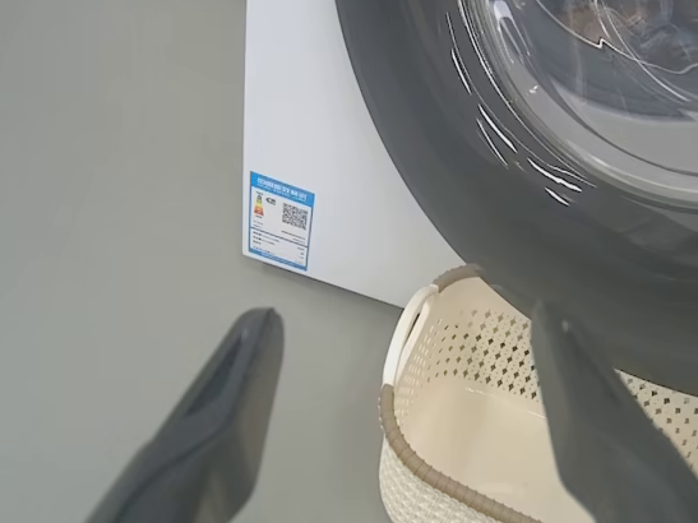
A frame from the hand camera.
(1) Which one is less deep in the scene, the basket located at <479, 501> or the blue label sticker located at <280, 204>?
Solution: basket
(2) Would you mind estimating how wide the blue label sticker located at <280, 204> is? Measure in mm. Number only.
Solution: 67
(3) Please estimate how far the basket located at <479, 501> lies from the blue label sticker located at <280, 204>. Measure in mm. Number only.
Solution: 330
